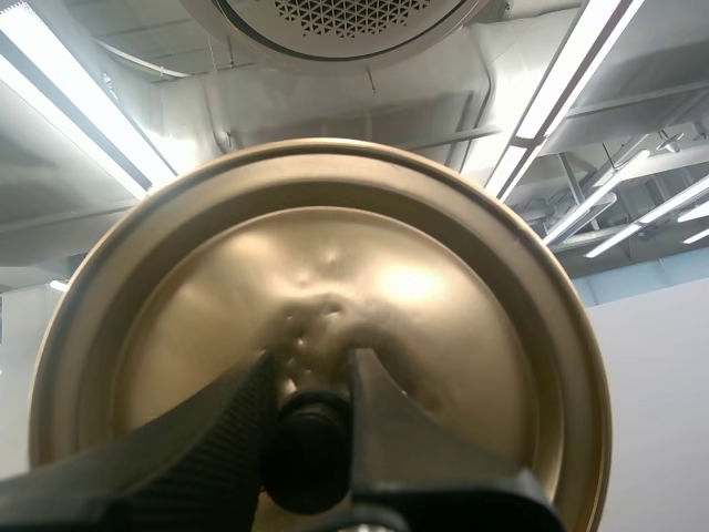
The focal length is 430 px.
Query: I'd like the distance from the camera to point [645, 463]. Answer in centimeters.
Result: Approximately 58 centimetres.
Query: distance from point [645, 463] to point [542, 220]? Answer in centimeters.
Result: Approximately 493 centimetres.
Query: Along the camera's depth axis, how much farther is point [643, 151] than point [330, 100]? Answer in centimeters.
Result: Approximately 133 centimetres.
Query: Compute the depth of point [634, 171] in camera coordinates. Answer in centimeters.
Result: Approximately 377 centimetres.
Query: how far away is point [542, 220] from the camera in this shot
Answer in centimeters.
Result: Approximately 512 centimetres.
Query: Depth to point [678, 188], please. Answer in centimeters.
Result: Approximately 482 centimetres.
Query: Depth of point [623, 152] from the viewer? Answer in centimeters.
Result: Approximately 384 centimetres.
Query: how far apart point [643, 151] and point [634, 171]
Answer in centimeters.
Result: Approximately 39 centimetres.
